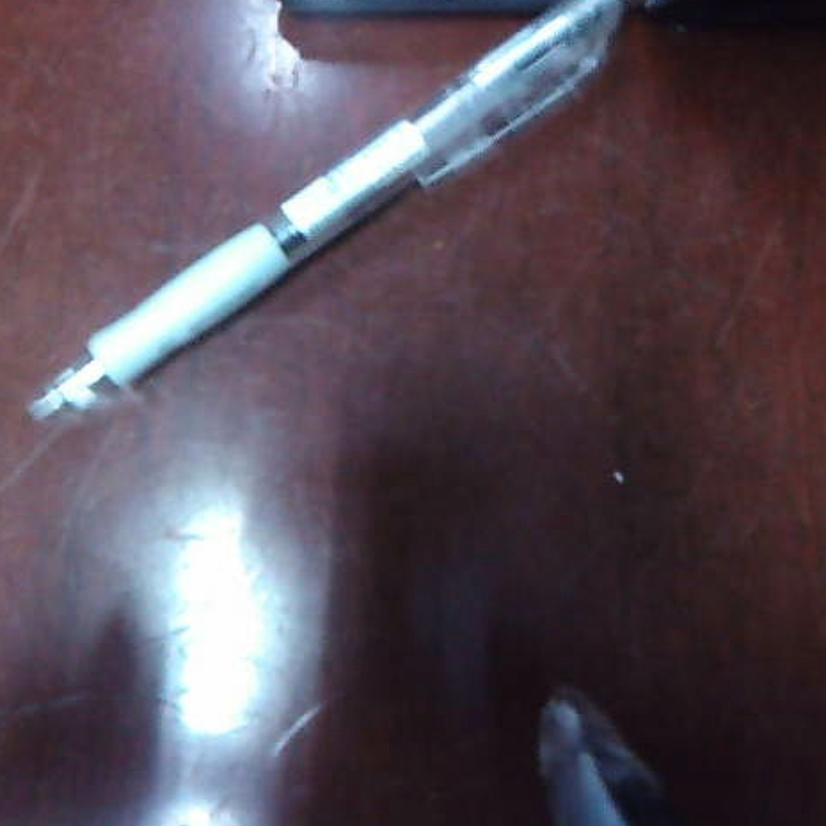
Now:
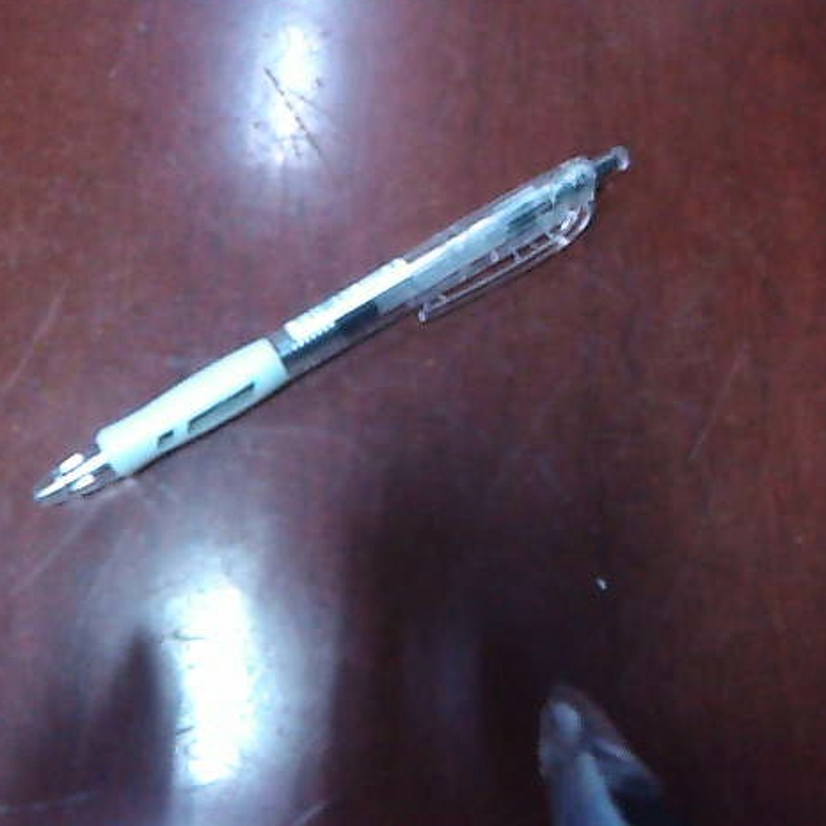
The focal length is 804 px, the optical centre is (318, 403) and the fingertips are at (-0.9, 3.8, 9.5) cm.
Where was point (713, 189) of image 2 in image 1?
[744, 50]
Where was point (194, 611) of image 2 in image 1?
[188, 510]
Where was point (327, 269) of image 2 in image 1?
[326, 142]
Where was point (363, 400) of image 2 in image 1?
[365, 286]
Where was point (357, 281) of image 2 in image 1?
[359, 151]
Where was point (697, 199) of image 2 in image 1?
[726, 61]
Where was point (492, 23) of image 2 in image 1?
out of view
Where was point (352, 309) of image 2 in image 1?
[353, 185]
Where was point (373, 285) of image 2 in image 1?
[376, 154]
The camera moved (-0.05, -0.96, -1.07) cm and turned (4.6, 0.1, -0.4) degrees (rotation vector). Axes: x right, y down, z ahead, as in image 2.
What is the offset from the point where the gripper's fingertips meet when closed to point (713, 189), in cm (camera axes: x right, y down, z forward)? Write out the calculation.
Same point in image 1: (744, 50)
Lens distortion: small
Corrected for the turn = (744, 50) rotated by (-4.6, -0.1, 0.4) degrees = (731, 128)
Disparity in y = 128 − 189 = -61 px
Pixels from centre = 128 − 403 = -275 px
Depth = (focal length × move down − pixels from centre × move ahead) ÷ disparity = (804 × (-0.96) − (-275) × (-1.07)) ÷ (-61) = (-771.84 − 294.25) ÷ (-61) = -1066.09 ÷ (-61) = 17.5 cm
Right of the camera = (x − centre x) × depth ÷ focal length = (713 − 318) × 17.5 ÷ 804 = 8.6 cm
Down from the camera = (y − centre y) × depth ÷ focal length = (189 − 403) × 17.5 ÷ 804 = -4.7 cm
Offset = (right, down, depth) − fingertips = (8.6, -4.7, 17.5) − (-0.9, 3.8, 9.5) = (9.5, -8.5, 8.0) cm
Between the fingers? no
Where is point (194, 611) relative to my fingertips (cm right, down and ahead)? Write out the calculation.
Same point in image 1: (188, 510)
Lens distortion: small
Corrected for the turn = (188, 510) rotated by (-4.6, -0.1, 0.4) degrees = (184, 576)
Disparity in y = 576 − 611 = -35 px
Pixels from centre = 576 − 403 = 173 px
Depth = (focal length × move down − pixels from centre × move ahead) ÷ disparity = (804 × (-0.96) − 173 × (-1.07)) ÷ (-35) = (-771.84 − (-185.11)) ÷ (-35) = -586.73 ÷ (-35) = 16.8 cm
Right of the camera = (x − centre x) × depth ÷ focal length = (194 − 318) × 16.8 ÷ 804 = -2.6 cm
Down from the camera = (y − centre y) × depth ÷ focal length = (611 − 403) × 16.8 ÷ 804 = 4.3 cm
Offset = (right, down, depth) − fingertips = (-2.6, 4.3, 16.8) − (-0.9, 3.8, 9.5) = (-1.7, 0.5, 7.3) cm
Between the fingers? no
